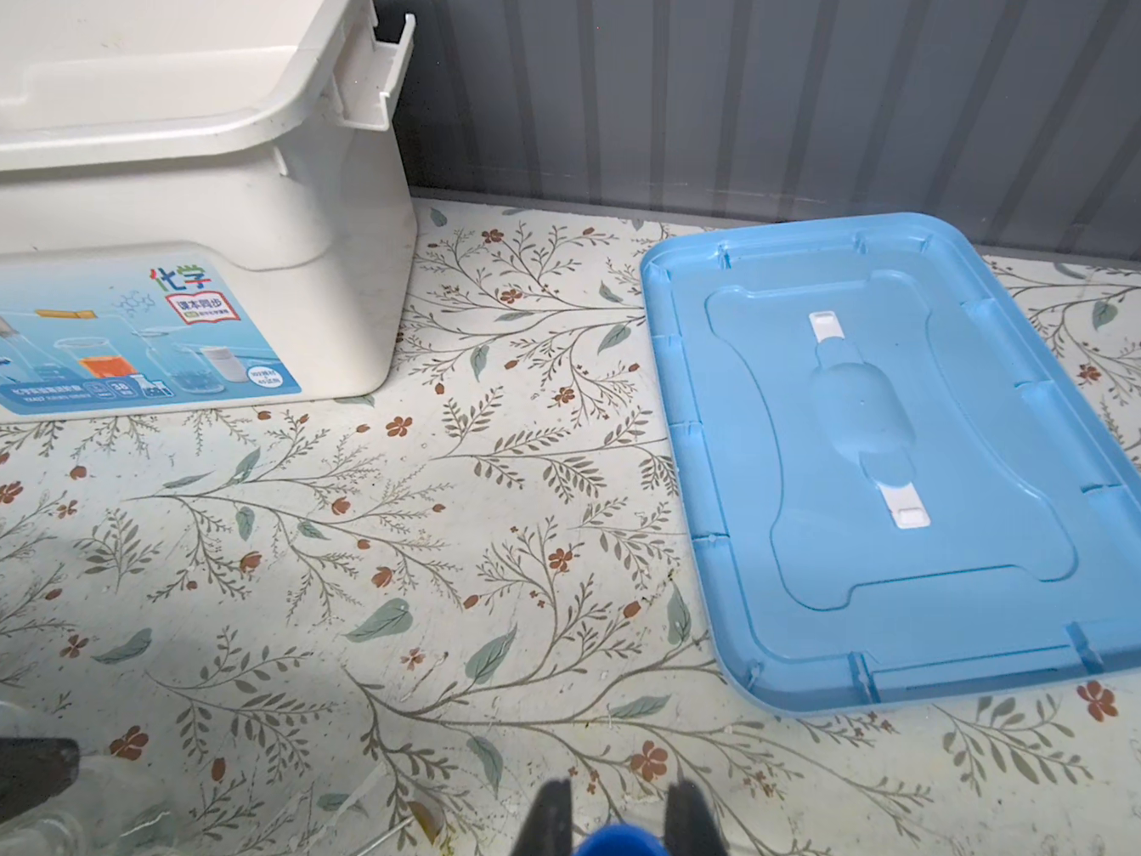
Question: Would the test x > width / 2 evaluate to true for the lid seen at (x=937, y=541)?
Answer: Yes

Question: If the photo were mistakenly rotated 180 degrees and then flipped left-to-right, which side of centre would the lid be on, right or left?
Answer: Right

